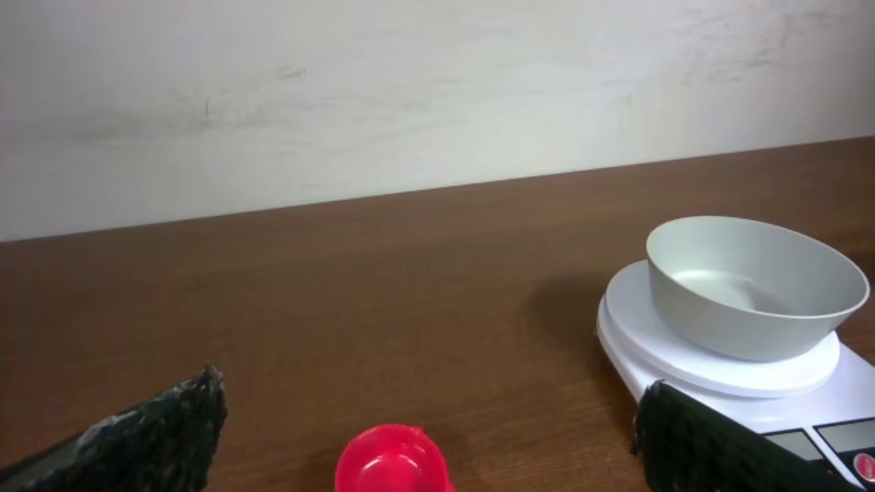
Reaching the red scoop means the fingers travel 2.7cm left, 14.9cm down and 10.1cm forward.
